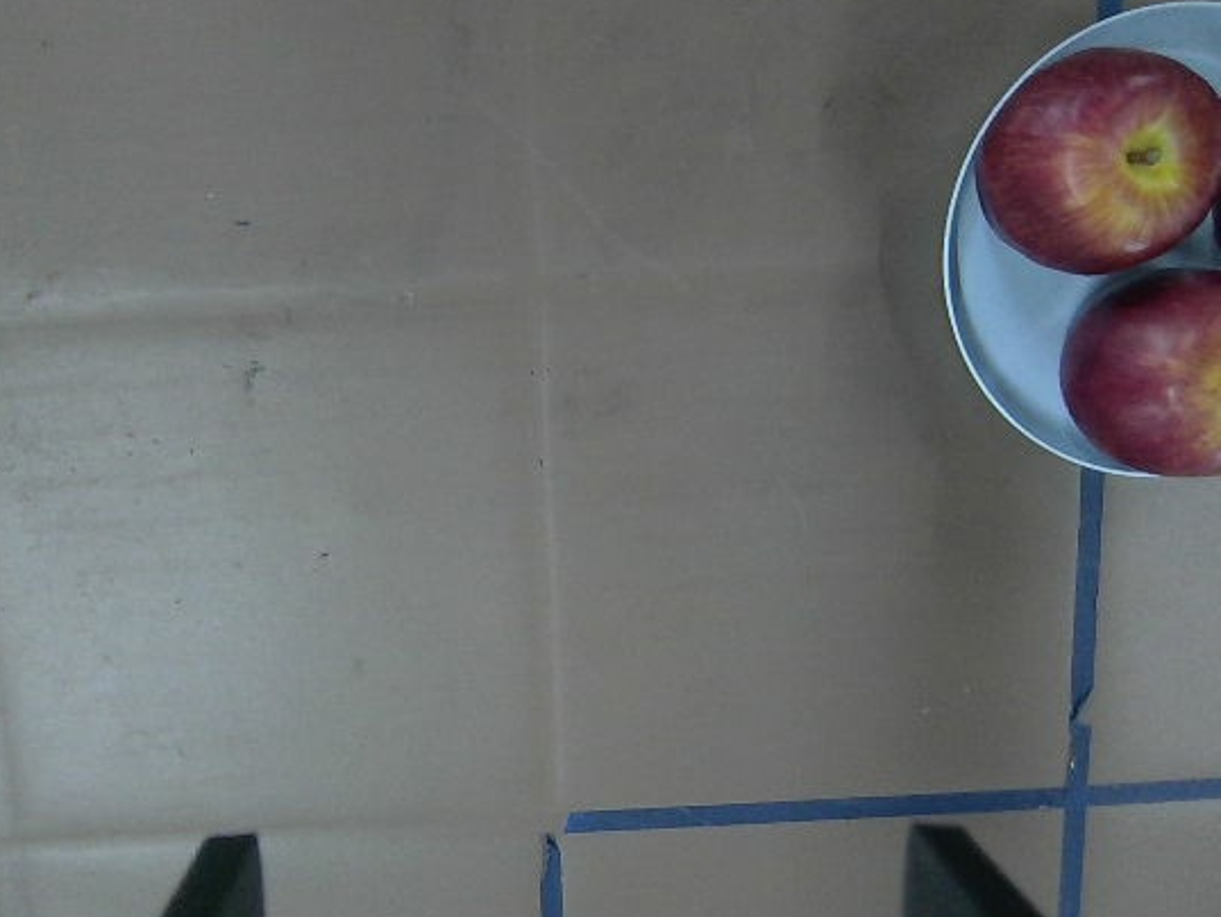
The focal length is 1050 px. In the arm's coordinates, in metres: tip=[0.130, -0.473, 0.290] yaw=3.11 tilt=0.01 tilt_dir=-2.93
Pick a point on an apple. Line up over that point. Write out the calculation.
Apple: at (1097, 173)
Going straight down, the gripper lands at: (528, 542)
Offset right in the image: about 0.194 m
Offset up in the image: about 0.136 m
Image right, in the arm's axes = (cos(yaw), sin(yaw)) = (cos(3.11), sin(3.11)) = (-1.000, 0.032)
Image up, in the arm's axes = (-sin(yaw), cos(yaw)) = (-0.032, -1.000)
Move = offset right * image right + offset up * image up = 0.194 * (-1.000, 0.032) + 0.136 * (-0.032, -1.000) = (-0.198, -0.130) m
New position = tip + move = (0.130, -0.473) + (-0.198, -0.130) = (-0.068, -0.603) m
Distance to move = sqrt((-0.198)^2 + (-0.130)^2) = 0.237 m
Already lined up (within 0.02 m)? 0.237 >= 0.02, so no
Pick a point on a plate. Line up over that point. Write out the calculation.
Plate: at (1011, 305)
Going straight down, the gripper lands at: (528, 542)
Offset right in the image: about 0.199 m
Offset up in the image: about 0.096 m
Image right, in the arm's axes = (cos(yaw), sin(yaw)) = (cos(3.11), sin(3.11)) = (-1.000, 0.032)
Image up, in the arm's axes = (-sin(yaw), cos(yaw)) = (-0.032, -1.000)
Move = offset right * image right + offset up * image up = 0.199 * (-1.000, 0.032) + 0.096 * (-0.032, -1.000) = (-0.202, -0.090) m
New position = tip + move = (0.130, -0.473) + (-0.202, -0.090) = (-0.072, -0.563) m
Distance to move = sqrt((-0.202)^2 + (-0.090)^2) = 0.221 m
Already lined up (within 0.02 m)? 0.221 >= 0.02, so no
